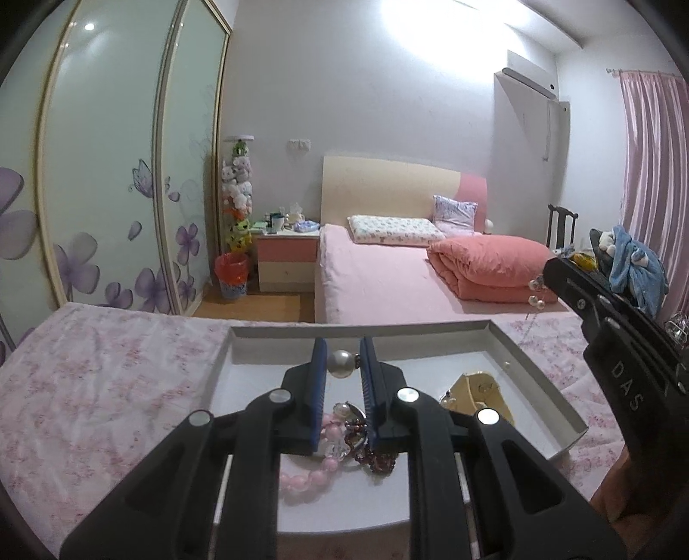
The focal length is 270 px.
**Question:** What is the distance between the camera and the spot at pixel (420, 191)? I need it in feet. Just the number.
**Answer:** 6.6

**Question:** Give me the depth of the spot at pixel (240, 159). I need it in feet. Just the number.
**Answer:** 5.5

**Question:** Pick the nearer of the spot at pixel (501, 187) and the spot at pixel (507, 325).
**Answer:** spot at pixel (507, 325)

**Question:** What's the depth to the spot at pixel (511, 186)? I need it in feet. Just the number.
**Answer:** 7.0

**Question:** Tell me how far it is between the spot at pixel (496, 216) and the spot at pixel (507, 325). I need it in feet. Just the number.
**Answer:** 7.7

**Question:** What's the spatial distance between the spot at pixel (420, 191) and the spot at pixel (240, 159)? I need it in feet. Just the number.
**Answer:** 4.7

**Question:** Give me the depth of the spot at pixel (496, 216). I need it in feet. Just the number.
**Answer:** 7.4

